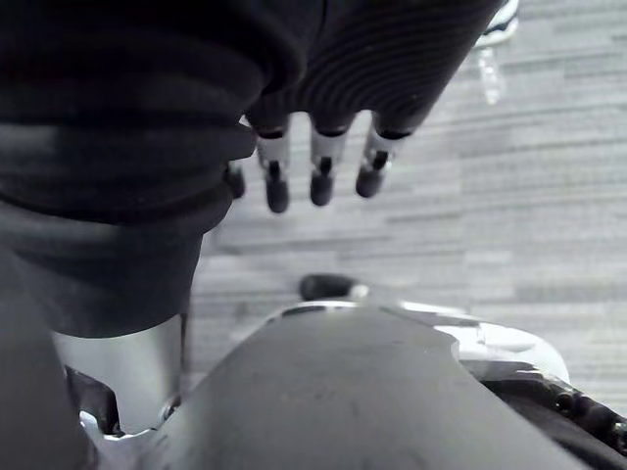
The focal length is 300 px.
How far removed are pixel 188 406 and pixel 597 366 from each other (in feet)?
2.176

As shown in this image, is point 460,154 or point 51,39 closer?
point 51,39

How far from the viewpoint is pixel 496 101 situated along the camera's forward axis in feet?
1.746

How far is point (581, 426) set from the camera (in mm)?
125

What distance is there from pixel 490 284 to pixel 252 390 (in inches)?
21.33

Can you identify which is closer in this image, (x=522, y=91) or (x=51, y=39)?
(x=51, y=39)

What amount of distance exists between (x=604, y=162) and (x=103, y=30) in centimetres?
73.0

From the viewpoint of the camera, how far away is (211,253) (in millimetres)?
600

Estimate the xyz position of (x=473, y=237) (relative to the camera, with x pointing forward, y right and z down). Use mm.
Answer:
(518, 295, -17)

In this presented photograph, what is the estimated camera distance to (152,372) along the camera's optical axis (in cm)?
6.7

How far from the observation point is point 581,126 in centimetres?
51.3

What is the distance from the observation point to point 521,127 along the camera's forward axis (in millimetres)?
521

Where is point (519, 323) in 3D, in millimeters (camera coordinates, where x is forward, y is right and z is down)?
(495, 360, 129)

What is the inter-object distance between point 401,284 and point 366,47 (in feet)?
1.661

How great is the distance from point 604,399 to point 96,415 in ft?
2.267

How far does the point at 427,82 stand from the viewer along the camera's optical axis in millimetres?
76

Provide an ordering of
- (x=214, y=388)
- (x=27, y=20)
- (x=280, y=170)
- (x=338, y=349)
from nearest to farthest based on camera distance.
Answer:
1. (x=27, y=20)
2. (x=214, y=388)
3. (x=338, y=349)
4. (x=280, y=170)

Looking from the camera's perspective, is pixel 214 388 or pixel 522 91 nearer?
pixel 214 388

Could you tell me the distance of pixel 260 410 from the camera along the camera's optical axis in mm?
79

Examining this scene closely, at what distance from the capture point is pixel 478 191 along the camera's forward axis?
0.523m

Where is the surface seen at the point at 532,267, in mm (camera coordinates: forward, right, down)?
(500, 385, 35)

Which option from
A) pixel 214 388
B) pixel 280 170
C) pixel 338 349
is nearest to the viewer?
pixel 214 388
